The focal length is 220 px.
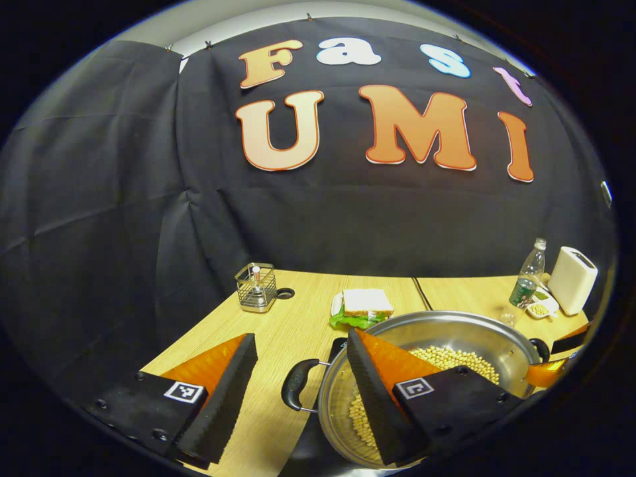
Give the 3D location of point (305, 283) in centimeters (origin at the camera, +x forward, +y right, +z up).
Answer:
(56.5, -3.4, -14.2)

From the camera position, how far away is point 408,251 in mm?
571

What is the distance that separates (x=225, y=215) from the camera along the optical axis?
0.670 m

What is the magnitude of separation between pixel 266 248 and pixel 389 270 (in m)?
0.408

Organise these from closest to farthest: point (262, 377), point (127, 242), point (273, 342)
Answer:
point (262, 377) < point (273, 342) < point (127, 242)

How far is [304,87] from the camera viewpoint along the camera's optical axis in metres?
0.478

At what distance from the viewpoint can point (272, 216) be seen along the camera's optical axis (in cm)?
63.9

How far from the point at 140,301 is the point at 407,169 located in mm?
846

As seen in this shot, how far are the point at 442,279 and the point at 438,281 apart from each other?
19 mm

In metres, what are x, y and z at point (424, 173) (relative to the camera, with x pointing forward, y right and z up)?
(0.484, 0.290, 0.193)

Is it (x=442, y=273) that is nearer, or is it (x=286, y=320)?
(x=286, y=320)

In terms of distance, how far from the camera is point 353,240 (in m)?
0.601

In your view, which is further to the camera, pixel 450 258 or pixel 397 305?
pixel 450 258

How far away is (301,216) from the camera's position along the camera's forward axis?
614 mm

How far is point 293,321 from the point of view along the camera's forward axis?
399 mm

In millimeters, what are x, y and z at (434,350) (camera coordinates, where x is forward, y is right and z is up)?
(225, 172, -177)

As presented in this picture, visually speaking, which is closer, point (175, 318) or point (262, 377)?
point (262, 377)

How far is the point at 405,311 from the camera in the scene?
43.6cm

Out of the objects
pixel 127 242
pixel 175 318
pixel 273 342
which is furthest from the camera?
pixel 175 318

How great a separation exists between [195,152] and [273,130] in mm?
294

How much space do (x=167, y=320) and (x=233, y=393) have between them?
0.625 m

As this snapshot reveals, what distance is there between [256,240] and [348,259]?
31.4cm

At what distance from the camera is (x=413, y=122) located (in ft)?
1.447
